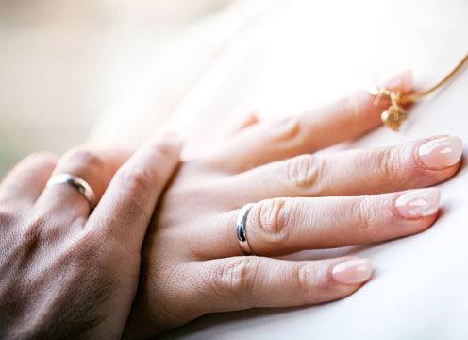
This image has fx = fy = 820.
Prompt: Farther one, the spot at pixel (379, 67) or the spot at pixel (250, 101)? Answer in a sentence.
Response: The spot at pixel (250, 101) is the more distant one.

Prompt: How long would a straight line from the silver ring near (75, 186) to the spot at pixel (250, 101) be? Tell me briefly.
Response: Just about 8.7cm.

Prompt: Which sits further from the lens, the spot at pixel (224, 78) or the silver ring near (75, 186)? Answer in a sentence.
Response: The spot at pixel (224, 78) is further away.

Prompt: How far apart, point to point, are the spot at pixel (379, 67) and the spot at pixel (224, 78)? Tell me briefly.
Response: Looks like 8.7cm.

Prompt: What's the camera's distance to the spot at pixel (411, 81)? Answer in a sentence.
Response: Its depth is about 28.9cm.

